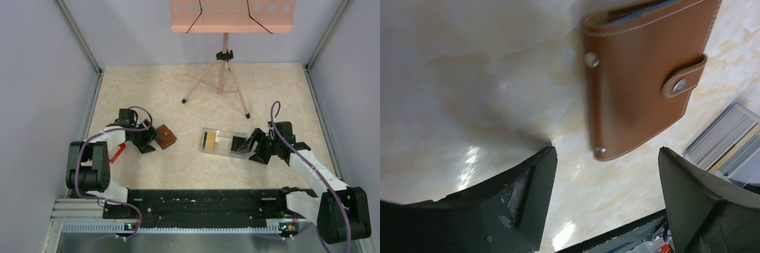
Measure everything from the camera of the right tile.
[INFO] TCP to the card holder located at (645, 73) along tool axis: 0.019 m
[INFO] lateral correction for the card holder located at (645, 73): Right
